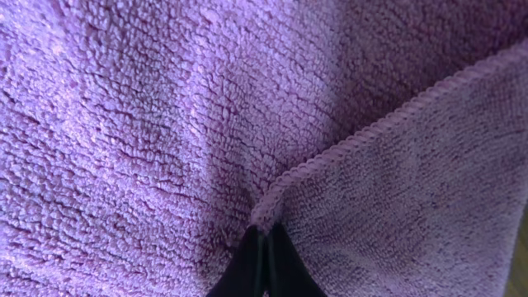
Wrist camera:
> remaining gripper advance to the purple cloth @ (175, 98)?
~0.007 m
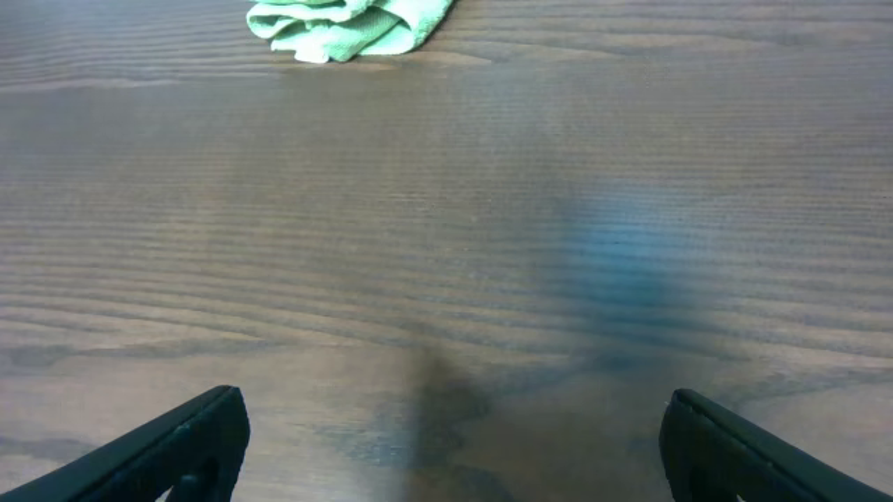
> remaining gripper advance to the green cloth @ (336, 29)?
~0.245 m
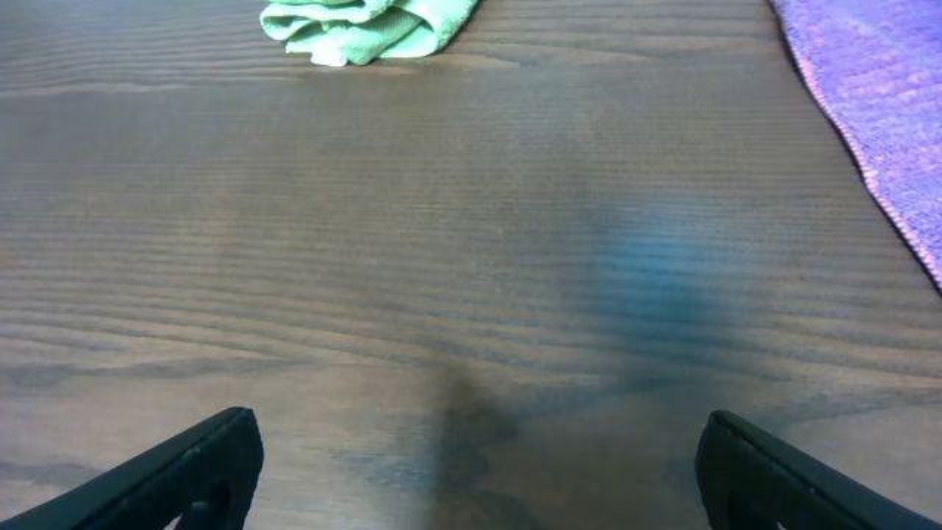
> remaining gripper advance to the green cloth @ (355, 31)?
~0.245 m
